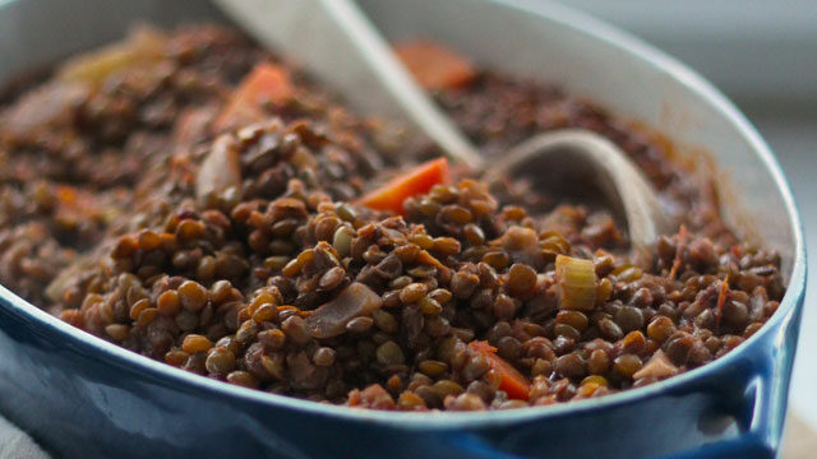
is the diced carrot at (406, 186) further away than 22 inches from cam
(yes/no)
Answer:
no
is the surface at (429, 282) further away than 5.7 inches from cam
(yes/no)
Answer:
yes
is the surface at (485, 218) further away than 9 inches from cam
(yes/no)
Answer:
yes
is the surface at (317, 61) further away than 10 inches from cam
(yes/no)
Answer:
yes
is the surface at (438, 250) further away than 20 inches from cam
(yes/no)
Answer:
no
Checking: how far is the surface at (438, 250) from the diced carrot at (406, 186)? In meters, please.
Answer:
0.034
